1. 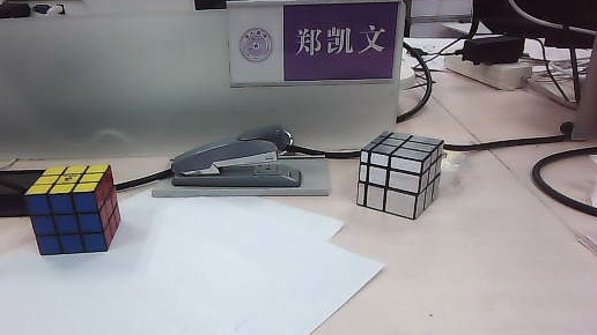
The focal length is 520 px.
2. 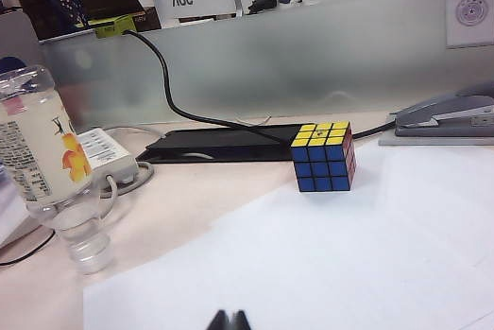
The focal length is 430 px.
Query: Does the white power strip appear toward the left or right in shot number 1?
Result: right
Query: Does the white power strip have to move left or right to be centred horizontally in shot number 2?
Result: right
